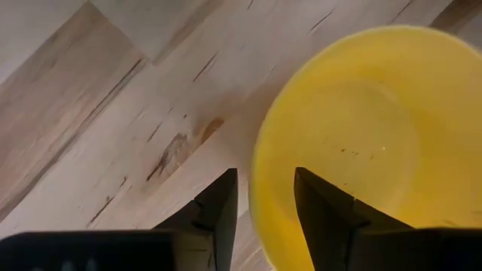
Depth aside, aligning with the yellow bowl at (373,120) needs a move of 0.065 metres right and 0.014 metres up.
